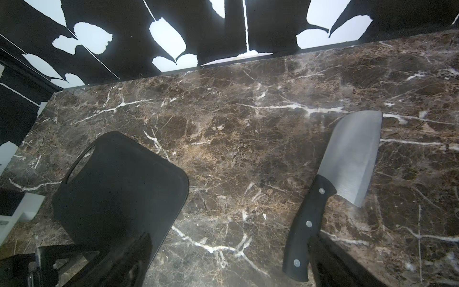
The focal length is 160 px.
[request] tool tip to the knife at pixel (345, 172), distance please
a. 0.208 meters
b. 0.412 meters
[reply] a
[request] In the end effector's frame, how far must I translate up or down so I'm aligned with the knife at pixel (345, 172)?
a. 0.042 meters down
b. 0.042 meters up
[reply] a
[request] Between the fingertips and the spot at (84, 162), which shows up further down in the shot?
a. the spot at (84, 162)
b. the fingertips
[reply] b
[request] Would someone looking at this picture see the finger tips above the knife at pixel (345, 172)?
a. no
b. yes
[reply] a
